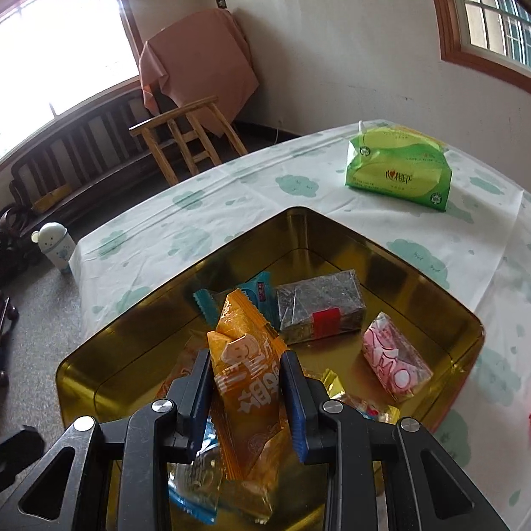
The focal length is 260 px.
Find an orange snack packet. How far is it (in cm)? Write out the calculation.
Pixel: (245, 348)
Edges: (215, 385), (278, 382)
Apparent size = sqrt((278 - 215)**2 + (385 - 382)**2) = 63 px
Actual size ~ 2.4 cm
Distance from the camera = focal length * actual size / apparent size = 260 * 2.4 / 63 = 9.9 cm
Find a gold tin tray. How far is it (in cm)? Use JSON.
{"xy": [118, 369], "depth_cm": 19.2}
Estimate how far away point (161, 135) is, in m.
2.068
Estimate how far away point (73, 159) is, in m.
1.833
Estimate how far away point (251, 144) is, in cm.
210.6
